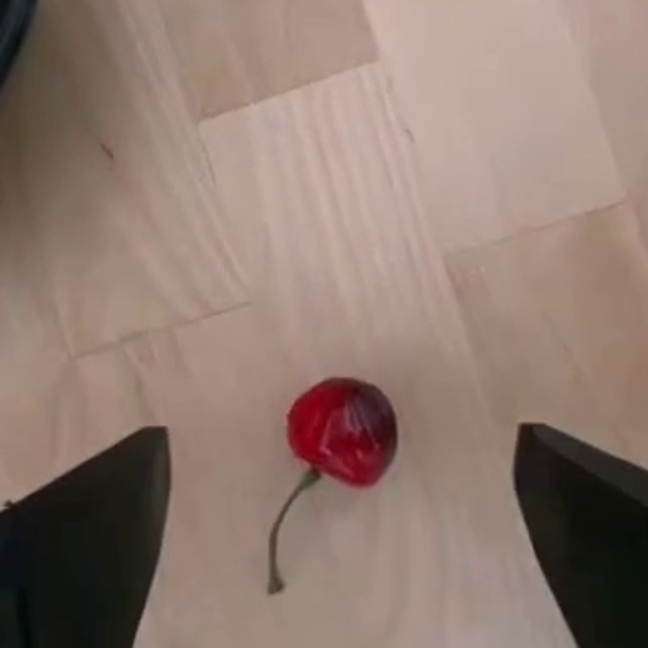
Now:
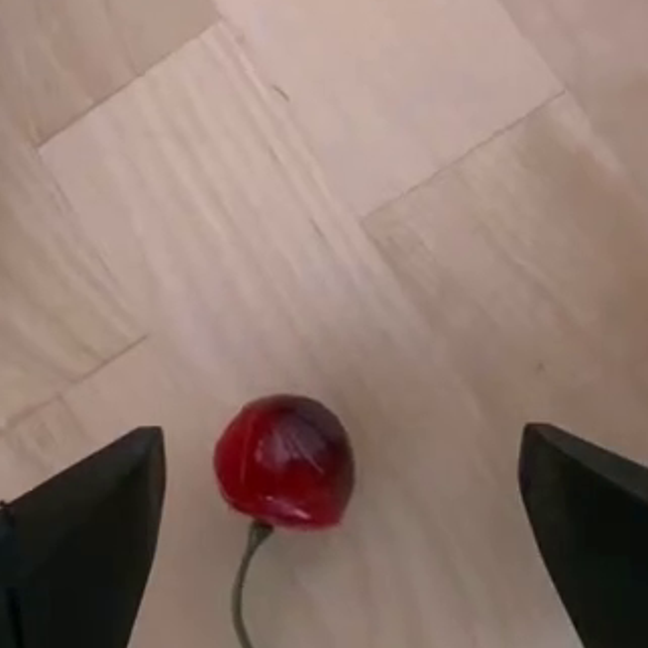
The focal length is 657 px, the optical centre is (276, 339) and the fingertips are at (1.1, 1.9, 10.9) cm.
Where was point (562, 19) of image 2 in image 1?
[643, 144]
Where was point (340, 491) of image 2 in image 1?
[381, 462]
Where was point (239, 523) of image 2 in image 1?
[296, 468]
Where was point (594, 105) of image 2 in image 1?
[645, 218]
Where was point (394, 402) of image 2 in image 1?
[433, 404]
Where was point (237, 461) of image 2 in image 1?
[307, 421]
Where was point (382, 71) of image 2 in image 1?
[493, 142]
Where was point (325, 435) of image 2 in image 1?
[382, 418]
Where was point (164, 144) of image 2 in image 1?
[305, 149]
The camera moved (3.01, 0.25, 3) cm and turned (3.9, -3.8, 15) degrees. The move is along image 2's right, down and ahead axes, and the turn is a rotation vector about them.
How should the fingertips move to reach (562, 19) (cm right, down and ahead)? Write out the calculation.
Same point in image 1: (643, 144)
Lens distortion: small
Without the rotation = (643, 144) rotated by (-3.9, 3.8, -15) degrees = (633, 91)
Parallax in y = 91 − 19 = 72 px
Pixels from centre = 91 − 339 = -248 px
Depth = (focal length × move down − pixels from centre × move ahead) ÷ parallax = (657 × 0.25 − (-248) × 3) ÷ 72 = (164.25 − (-744)) ÷ 72 = 908.25 ÷ 72 = 12.6 cm
Right of the camera = (x − centre x) × depth ÷ focal length = (562 − 276) × 12.6 ÷ 657 = 5.5 cm
Down from the camera = (y − centre y) × depth ÷ focal length = (19 − 339) × 12.6 ÷ 657 = -6.1 cm
From the fingertips = (right, down, depth) − fingertips = (5.5, -6.1, 12.6) − (1.1, 1.9, 10.9) = (4.4, -8.0, 1.7) cm
Would the fingertips close on that exact spot? no
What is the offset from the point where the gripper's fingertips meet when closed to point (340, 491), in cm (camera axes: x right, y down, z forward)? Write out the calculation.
Same point in image 1: (381, 462)
Lens distortion: small
Without the rotation = (381, 462) rotated by (-3.9, 3.8, -15) degrees = (463, 472)
Parallax in x = 463 − 340 = 123 px
Pixels from centre = 463 − 276 = 187 px
Depth = (focal length × move right − pixels from centre × move ahead) ÷ parallax = (657 × 3.01 − 187 × 3) ÷ 123 = (1977.57 − 561) ÷ 123 = 1416.57 ÷ 123 = 11.5 cm
Right of the camera = (x − centre x) × depth ÷ focal length = (340 − 276) × 11.5 ÷ 657 = 1.1 cm
Down from the camera = (y − centre y) × depth ÷ focal length = (491 − 339) × 11.5 ÷ 657 = 2.7 cm
From the fingertips = (right, down, depth) − fingertips = (1.1, 2.7, 11.5) − (1.1, 1.9, 10.9) = (0.0, 0.8, 0.6) cm
Would the fingertips close on that exact spot? yes
